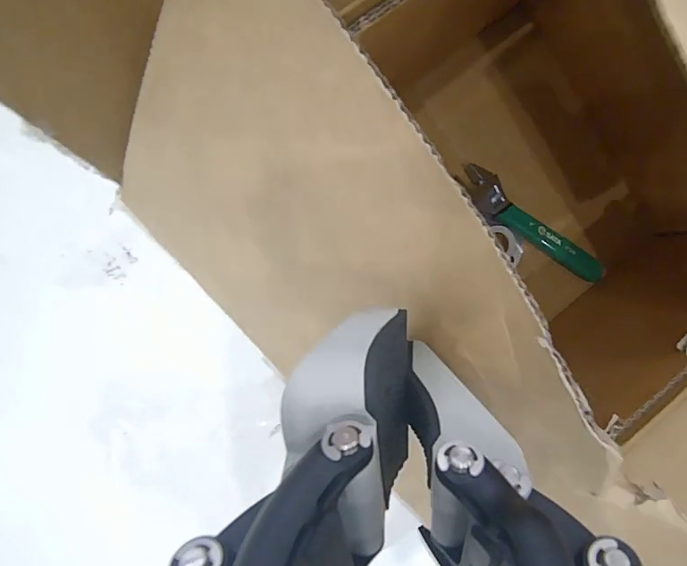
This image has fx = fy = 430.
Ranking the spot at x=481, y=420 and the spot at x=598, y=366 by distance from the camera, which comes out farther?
the spot at x=598, y=366

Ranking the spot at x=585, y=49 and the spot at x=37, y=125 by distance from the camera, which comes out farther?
the spot at x=585, y=49

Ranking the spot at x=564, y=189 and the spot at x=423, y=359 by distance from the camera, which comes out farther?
the spot at x=564, y=189

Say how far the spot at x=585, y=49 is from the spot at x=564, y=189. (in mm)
100 mm

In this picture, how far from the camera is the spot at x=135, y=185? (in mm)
185 mm

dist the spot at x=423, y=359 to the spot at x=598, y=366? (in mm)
199 mm

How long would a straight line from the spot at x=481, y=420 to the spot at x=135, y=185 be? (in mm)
161 mm

